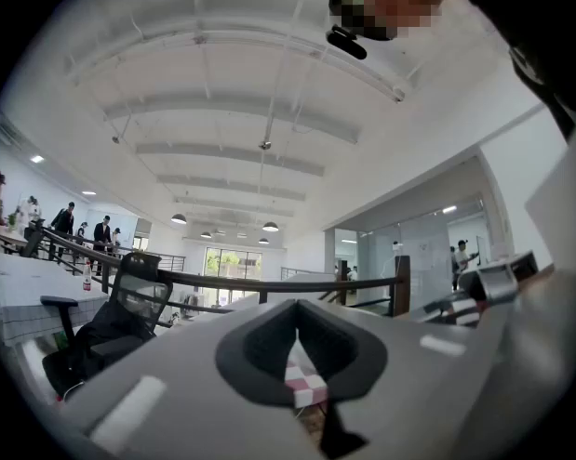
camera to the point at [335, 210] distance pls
Looks like 119.8 inches.
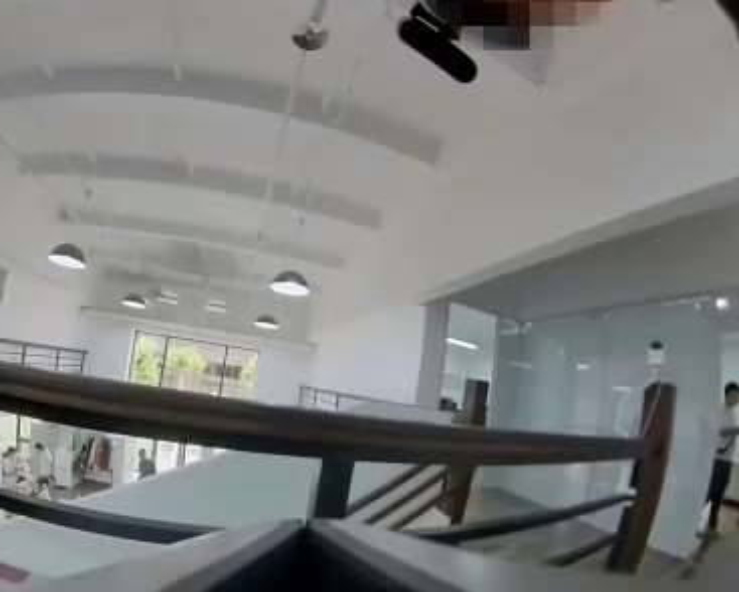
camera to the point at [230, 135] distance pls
Looks like 123.0 inches.
